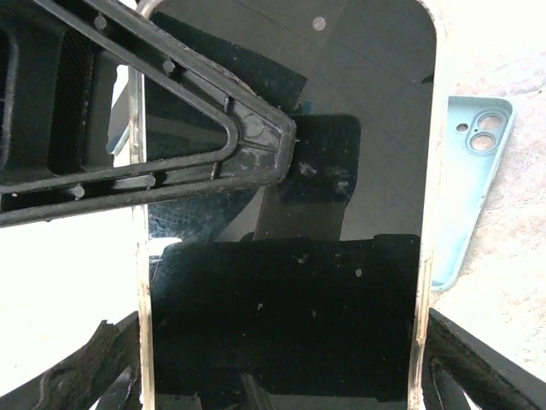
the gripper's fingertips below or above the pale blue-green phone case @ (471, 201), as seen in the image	below
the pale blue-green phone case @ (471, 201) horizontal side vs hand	right
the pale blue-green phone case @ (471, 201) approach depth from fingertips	14 centimetres
